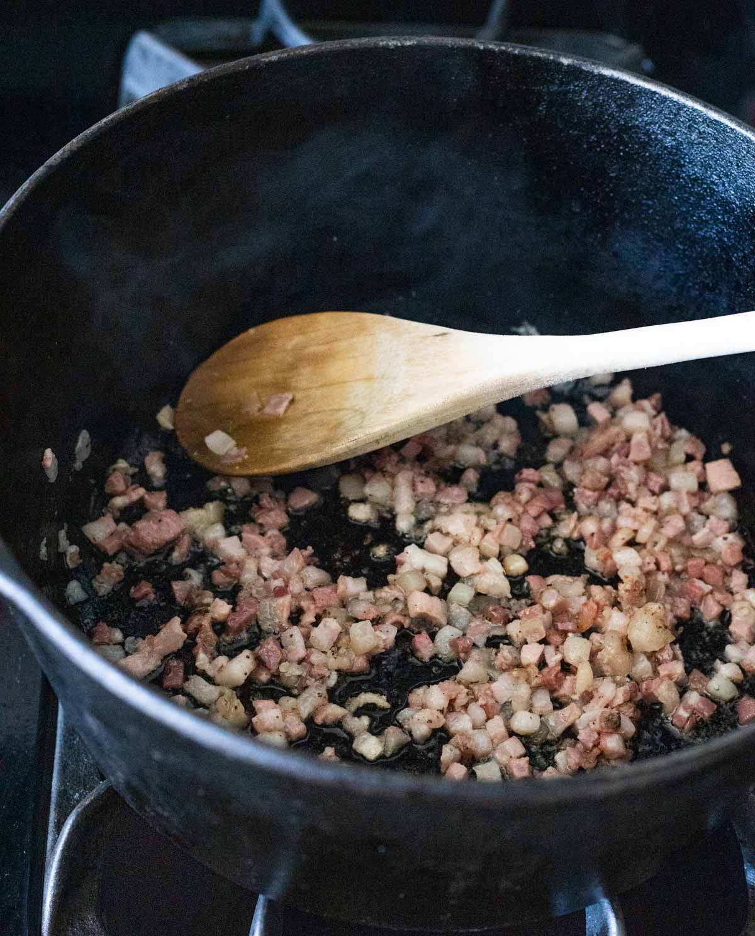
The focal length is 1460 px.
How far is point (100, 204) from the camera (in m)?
0.393
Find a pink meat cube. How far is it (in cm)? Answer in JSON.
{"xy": [153, 531], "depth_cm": 40.8}
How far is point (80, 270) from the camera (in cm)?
39.5
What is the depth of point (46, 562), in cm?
39.6
